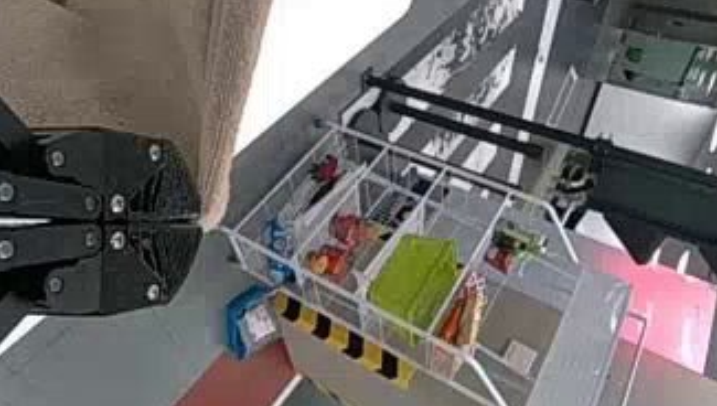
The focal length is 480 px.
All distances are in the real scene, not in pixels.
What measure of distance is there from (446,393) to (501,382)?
0.244m

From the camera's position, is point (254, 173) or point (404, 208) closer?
point (254, 173)

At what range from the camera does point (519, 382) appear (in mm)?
2061

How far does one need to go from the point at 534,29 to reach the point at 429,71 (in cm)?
227.4

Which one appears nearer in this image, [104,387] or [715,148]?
[104,387]

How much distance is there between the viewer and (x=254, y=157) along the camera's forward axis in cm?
191.2

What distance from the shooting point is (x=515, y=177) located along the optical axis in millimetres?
6969

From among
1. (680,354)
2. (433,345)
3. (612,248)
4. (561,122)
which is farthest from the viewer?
(561,122)

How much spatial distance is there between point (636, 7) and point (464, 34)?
9364 mm

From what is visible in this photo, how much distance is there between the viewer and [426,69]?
2961mm

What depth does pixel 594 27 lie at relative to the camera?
25.043 ft

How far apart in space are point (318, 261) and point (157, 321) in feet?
2.114

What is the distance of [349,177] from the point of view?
2.198m

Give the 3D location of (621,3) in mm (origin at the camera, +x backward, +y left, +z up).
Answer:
(-8913, -4878, 3707)

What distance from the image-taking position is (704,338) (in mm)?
2232

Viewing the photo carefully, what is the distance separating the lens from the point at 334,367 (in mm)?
2528

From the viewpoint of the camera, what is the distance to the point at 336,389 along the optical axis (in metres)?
2.724

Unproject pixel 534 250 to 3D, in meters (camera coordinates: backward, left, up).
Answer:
(-1.829, -0.679, -0.184)

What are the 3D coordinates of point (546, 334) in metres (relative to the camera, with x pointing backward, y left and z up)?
(-2.213, -0.879, -0.617)

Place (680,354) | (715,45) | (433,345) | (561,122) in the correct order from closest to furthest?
(433,345) < (680,354) < (561,122) < (715,45)

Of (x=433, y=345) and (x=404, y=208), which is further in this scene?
(x=404, y=208)

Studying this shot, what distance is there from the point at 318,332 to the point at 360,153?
0.937m

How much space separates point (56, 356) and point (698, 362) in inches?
102.66
